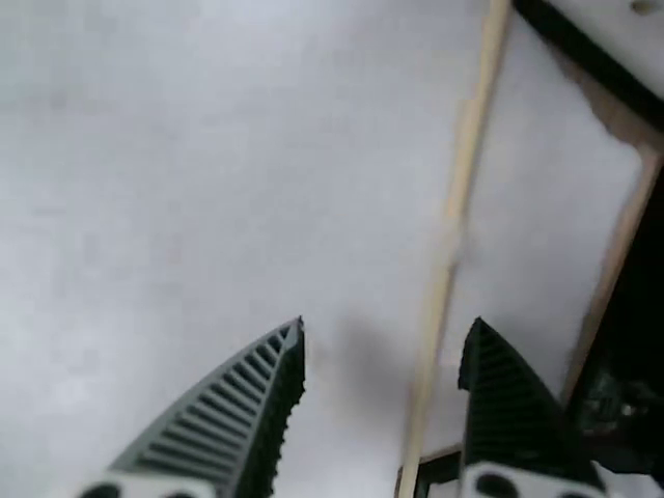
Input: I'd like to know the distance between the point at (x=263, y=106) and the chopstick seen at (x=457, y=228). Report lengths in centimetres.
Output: Roughly 6.6 centimetres.
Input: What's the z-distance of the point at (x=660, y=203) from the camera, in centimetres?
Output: Roughly 13.9 centimetres.
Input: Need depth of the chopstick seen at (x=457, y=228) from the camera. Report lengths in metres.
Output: Roughly 0.140 metres.
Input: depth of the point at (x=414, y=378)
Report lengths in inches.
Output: Roughly 6.4 inches.
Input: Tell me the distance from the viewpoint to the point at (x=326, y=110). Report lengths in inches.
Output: Roughly 5.0 inches.
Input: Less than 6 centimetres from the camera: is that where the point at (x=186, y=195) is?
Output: No.
